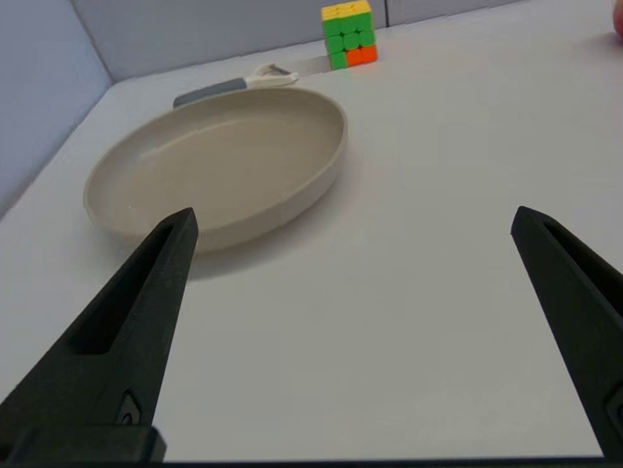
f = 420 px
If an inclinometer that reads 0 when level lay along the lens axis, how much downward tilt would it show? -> 41°
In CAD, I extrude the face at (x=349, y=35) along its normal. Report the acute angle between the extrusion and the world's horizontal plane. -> 1°
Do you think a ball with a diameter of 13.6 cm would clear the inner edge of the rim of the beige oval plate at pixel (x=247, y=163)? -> yep
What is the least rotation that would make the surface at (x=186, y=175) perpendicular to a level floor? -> 89°
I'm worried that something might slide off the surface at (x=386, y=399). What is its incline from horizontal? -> 0°
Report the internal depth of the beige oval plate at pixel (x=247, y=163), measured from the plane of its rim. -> 2.8 cm
